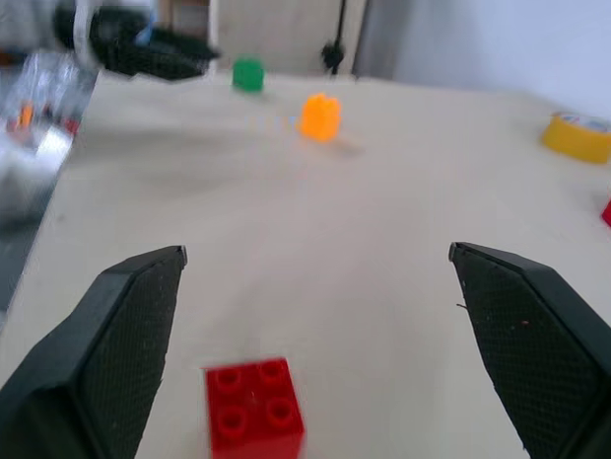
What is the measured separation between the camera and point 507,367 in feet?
0.256

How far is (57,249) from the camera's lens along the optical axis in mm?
234

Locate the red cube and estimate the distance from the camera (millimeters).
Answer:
(255, 422), 123 millimeters

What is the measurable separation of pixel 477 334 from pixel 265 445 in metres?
0.074

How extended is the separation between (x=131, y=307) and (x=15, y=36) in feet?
1.247

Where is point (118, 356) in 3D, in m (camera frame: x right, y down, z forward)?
(-0.031, 0.021, 0.064)

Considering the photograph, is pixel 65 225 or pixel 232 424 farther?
pixel 65 225

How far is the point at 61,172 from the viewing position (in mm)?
302

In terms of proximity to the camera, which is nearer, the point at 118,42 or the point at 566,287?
the point at 566,287

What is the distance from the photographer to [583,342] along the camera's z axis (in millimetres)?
61

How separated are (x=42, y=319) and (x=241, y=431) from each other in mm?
135

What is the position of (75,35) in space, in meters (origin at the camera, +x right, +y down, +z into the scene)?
(-0.192, -0.162, 0.318)

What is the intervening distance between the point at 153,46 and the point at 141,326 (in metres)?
0.322

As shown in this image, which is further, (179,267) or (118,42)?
(118,42)

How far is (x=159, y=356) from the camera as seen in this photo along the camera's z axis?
0.271 feet

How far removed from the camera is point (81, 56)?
12.85 inches

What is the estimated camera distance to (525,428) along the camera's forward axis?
7.2 cm

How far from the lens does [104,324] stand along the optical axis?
0.204ft
